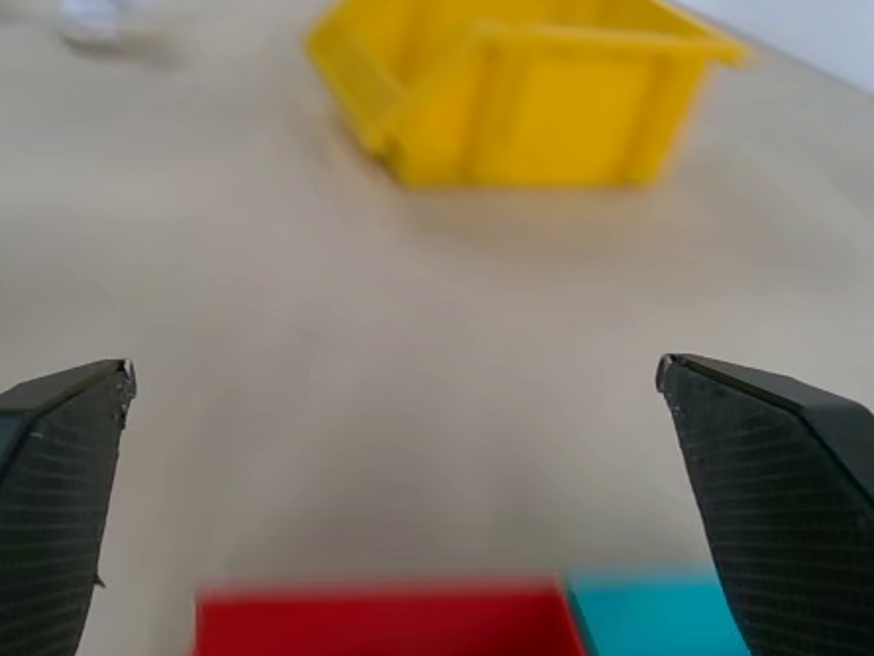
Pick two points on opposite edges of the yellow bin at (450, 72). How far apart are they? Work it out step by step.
True span ≈ 18.6 cm
Endpoints: (315, 61), (695, 93)
Apparent span = √((695 − 315)² + (93 − 61)²) = 381 px
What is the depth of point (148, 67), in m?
0.423
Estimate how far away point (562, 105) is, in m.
0.349
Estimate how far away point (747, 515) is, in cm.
8.2
